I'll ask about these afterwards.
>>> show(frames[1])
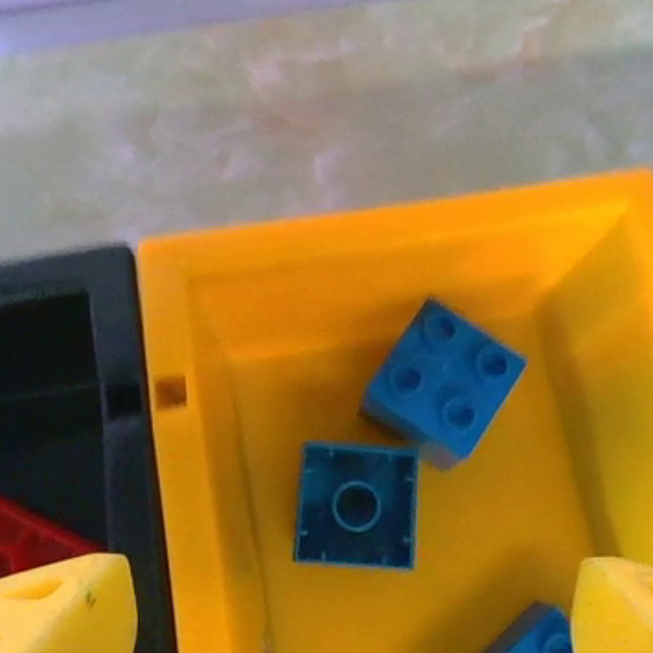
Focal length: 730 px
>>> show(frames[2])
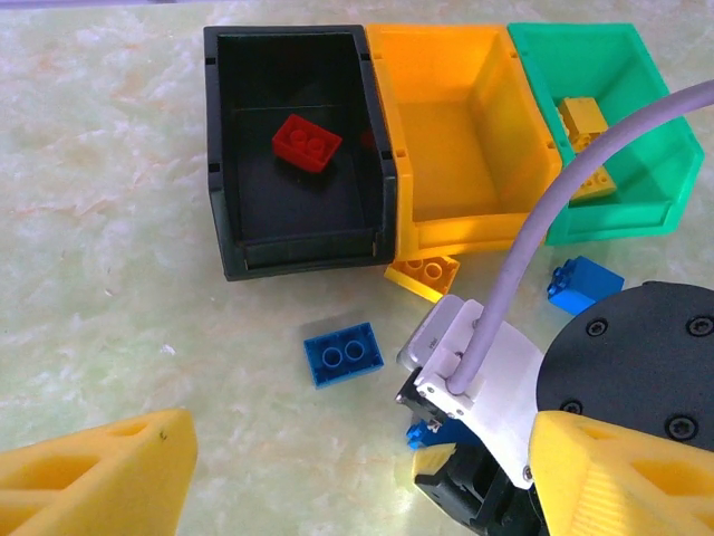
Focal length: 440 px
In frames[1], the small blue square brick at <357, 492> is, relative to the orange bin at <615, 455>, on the left.
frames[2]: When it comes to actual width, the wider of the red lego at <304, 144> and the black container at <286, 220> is the black container.
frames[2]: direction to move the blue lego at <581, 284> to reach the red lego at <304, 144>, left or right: left
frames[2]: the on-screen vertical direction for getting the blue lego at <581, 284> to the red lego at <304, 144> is up
